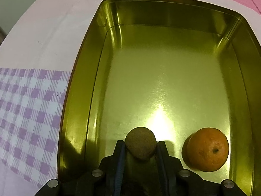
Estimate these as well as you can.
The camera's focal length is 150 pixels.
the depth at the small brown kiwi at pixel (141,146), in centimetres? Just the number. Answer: 11.0
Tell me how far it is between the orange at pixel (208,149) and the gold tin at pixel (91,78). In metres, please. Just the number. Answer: 0.120
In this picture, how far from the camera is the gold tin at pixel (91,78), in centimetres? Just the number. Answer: 13.5
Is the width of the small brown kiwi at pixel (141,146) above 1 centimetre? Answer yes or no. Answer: Yes
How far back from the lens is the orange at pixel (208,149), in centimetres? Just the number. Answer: 10.0
